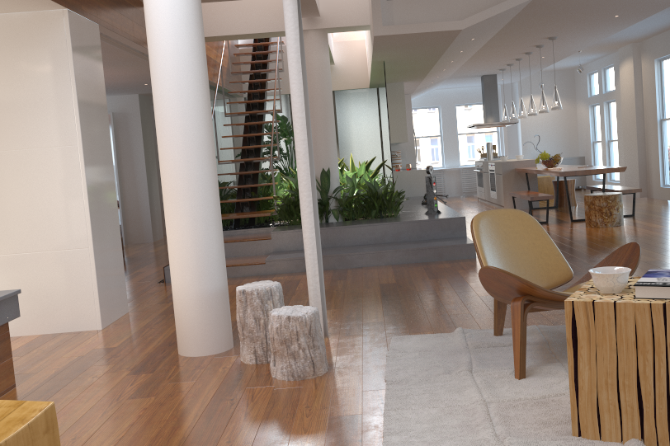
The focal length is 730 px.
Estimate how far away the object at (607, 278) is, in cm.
272.2
